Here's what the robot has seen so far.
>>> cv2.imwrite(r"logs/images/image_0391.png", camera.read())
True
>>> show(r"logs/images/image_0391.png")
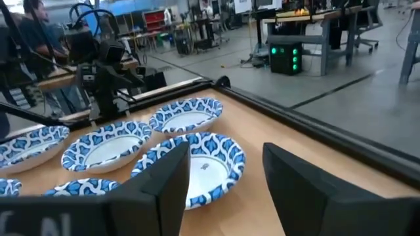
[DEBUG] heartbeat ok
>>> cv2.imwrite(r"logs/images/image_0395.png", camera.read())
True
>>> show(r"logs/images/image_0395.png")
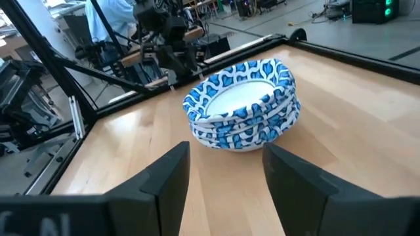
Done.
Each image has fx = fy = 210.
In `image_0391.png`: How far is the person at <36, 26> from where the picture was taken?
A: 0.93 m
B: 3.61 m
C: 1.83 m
C
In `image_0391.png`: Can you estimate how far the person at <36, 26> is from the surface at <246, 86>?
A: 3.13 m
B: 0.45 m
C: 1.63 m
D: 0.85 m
A
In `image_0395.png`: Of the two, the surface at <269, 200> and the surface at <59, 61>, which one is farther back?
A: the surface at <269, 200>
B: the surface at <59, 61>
B
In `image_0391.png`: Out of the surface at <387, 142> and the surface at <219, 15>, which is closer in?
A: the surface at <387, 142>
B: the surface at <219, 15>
A
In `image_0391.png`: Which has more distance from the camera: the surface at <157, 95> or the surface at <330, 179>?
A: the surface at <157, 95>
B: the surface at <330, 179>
A
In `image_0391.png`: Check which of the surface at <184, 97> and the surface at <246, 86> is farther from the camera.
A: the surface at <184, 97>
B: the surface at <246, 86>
B
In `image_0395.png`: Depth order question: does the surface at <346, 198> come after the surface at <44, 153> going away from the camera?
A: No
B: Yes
A
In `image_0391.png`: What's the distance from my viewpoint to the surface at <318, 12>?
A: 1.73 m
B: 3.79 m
B
